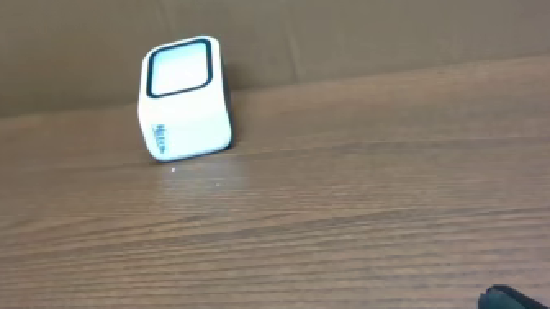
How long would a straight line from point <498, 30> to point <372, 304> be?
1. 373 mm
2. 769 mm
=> 1
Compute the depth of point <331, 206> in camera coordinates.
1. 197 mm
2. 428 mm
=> 2
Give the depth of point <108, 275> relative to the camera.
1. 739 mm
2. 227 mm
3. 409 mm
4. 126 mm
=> 3
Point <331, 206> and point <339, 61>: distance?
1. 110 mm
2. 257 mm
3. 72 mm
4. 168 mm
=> 2
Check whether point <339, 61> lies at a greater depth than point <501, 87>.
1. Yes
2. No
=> 1
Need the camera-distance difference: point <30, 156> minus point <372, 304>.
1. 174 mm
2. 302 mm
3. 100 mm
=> 2
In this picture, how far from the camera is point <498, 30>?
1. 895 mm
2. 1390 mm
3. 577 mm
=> 3
